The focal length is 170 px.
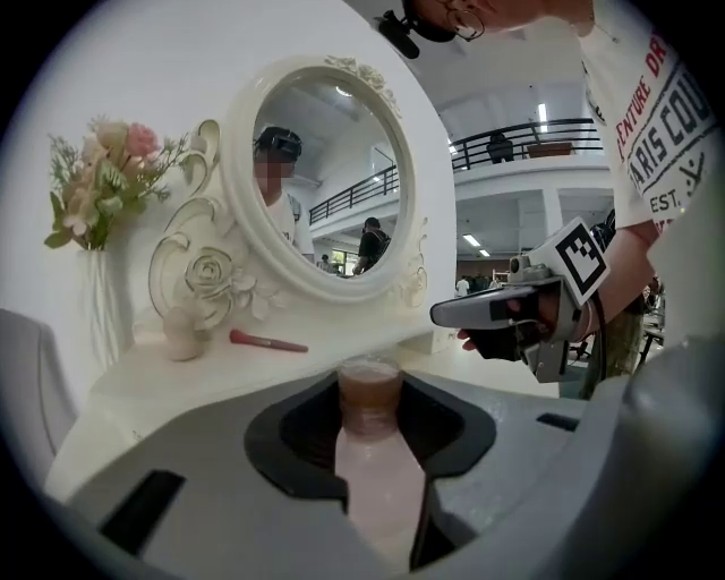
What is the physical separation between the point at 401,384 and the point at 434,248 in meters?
0.675

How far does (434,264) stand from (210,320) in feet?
2.315

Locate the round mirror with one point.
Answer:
(329,170)

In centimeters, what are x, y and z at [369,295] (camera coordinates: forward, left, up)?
(38.8, -1.1, -1.7)

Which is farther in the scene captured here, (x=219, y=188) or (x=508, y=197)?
(x=508, y=197)

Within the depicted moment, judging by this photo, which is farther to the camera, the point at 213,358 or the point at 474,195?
the point at 474,195

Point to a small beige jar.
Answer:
(181,337)

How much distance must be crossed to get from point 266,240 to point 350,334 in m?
0.248

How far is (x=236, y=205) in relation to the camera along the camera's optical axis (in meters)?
0.193

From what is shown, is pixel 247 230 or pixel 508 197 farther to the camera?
pixel 508 197

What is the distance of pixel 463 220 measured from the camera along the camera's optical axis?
4029 mm

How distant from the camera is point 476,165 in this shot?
267.1 centimetres

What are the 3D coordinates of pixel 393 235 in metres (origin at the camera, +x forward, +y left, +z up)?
(0.485, -0.084, 0.155)

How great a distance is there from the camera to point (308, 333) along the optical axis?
0.983ft

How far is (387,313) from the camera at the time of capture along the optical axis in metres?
0.463

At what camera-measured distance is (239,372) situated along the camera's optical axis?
191 millimetres

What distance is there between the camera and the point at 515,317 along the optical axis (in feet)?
0.417

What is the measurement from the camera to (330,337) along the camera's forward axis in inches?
12.93

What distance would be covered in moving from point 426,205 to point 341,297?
505 mm

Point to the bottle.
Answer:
[375,465]
